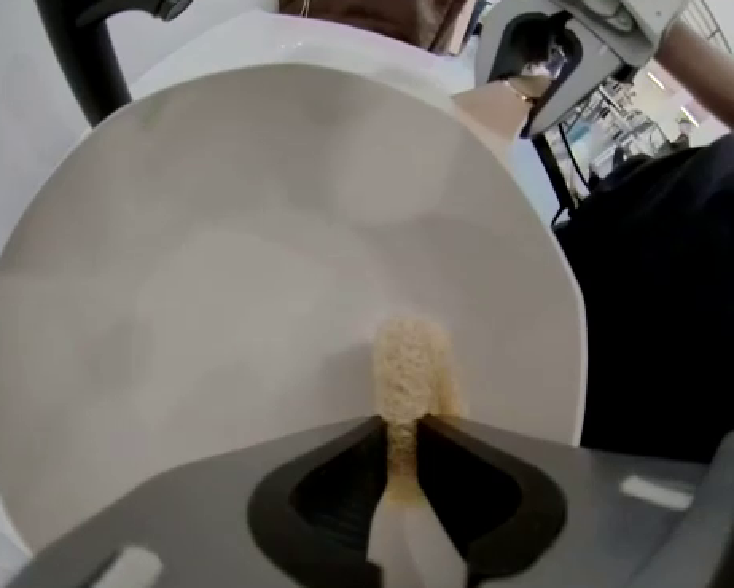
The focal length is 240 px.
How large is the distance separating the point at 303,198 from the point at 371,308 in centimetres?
9.9

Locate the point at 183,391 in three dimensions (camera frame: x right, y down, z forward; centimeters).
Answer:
(-12.5, 6.4, 13.7)

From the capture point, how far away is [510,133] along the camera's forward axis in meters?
0.127

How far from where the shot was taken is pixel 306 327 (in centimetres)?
16.8

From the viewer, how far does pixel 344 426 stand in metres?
0.089

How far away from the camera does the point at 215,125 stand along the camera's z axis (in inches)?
5.54

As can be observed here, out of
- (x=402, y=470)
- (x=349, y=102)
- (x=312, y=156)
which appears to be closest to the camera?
(x=402, y=470)

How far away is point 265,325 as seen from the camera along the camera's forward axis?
161mm

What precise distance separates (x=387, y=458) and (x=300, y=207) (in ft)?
0.568

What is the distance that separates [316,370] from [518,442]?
0.133m

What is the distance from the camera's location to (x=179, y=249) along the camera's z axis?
0.153 metres

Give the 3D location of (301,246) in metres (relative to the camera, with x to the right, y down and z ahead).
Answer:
(-0.049, -0.036, 0.178)

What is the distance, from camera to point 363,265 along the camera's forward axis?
0.185 metres

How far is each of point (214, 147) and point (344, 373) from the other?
190mm

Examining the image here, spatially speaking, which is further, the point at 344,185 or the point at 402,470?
the point at 344,185

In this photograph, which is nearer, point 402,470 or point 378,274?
point 402,470

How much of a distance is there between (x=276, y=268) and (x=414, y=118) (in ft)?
0.460

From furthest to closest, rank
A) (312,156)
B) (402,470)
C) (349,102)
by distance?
1. (312,156)
2. (349,102)
3. (402,470)

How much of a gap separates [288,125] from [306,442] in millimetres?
194

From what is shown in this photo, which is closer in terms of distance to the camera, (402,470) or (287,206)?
(402,470)

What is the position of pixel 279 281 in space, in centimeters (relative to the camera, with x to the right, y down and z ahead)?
(-6.3, -0.9, 17.0)

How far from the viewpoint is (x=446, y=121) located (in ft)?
0.421

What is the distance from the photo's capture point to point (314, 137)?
159 millimetres
